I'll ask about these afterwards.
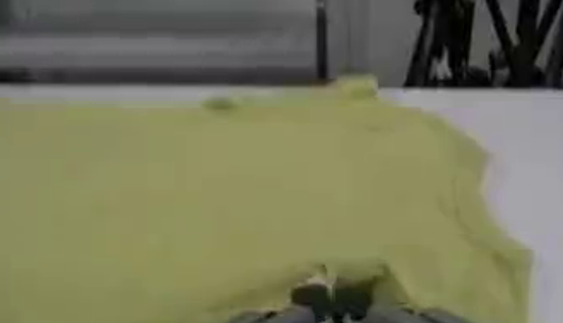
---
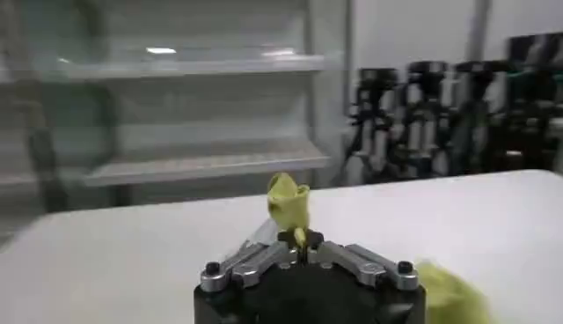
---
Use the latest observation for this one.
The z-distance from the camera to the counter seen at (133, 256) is 44.4 cm.
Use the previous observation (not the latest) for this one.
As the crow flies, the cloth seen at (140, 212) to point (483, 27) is 121.2 cm.
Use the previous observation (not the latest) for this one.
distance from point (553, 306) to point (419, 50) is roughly 111.3 cm
